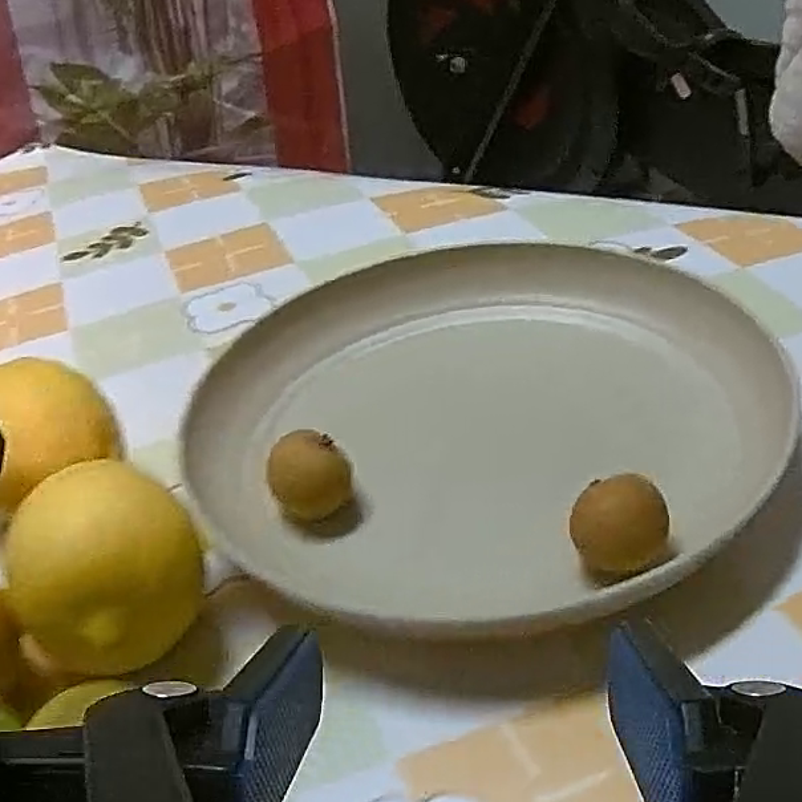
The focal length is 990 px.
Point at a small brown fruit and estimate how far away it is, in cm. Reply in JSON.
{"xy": [616, 525], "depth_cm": 25.7}
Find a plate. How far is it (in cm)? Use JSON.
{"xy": [477, 380], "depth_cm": 35.1}
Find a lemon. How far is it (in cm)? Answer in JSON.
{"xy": [100, 554], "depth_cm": 23.5}
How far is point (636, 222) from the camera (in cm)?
45.9
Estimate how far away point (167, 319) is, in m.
0.425
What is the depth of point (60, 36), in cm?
95.5
